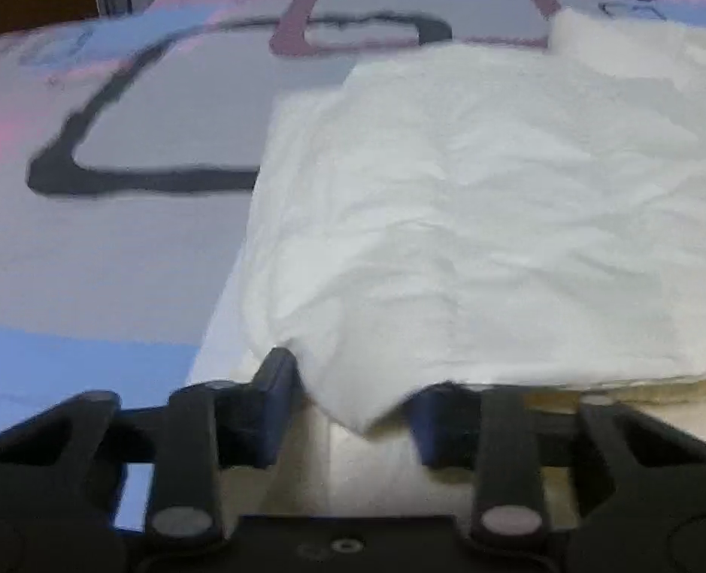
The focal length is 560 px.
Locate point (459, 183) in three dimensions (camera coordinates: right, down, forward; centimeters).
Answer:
(3.6, -3.4, 18.6)

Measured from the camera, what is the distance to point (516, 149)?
19.6cm

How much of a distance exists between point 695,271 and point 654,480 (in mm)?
109

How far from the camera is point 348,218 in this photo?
0.182 metres

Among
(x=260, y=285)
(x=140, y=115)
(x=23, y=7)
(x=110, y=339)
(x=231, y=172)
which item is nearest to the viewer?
(x=260, y=285)

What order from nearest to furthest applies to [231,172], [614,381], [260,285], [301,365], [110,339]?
[614,381] → [301,365] → [260,285] → [110,339] → [231,172]

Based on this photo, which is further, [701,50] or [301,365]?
[701,50]

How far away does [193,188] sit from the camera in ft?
0.903

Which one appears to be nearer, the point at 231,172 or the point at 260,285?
the point at 260,285

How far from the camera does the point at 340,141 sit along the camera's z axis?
210 mm

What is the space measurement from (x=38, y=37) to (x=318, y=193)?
51.4cm

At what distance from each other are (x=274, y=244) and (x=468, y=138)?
0.083 meters

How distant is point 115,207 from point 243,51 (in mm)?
202

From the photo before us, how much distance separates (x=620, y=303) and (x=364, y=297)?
73 mm

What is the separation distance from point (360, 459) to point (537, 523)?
0.080 m

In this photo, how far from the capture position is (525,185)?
7.19 inches

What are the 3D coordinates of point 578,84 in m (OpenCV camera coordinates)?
(0.102, -0.090, 0.230)

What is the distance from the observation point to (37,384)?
18.7cm

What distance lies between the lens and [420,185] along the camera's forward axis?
0.617 ft

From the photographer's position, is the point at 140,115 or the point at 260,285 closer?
the point at 260,285

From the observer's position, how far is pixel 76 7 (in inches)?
60.42

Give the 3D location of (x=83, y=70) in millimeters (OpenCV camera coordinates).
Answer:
(-226, -175, 410)

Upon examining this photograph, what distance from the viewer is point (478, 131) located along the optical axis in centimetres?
20.6
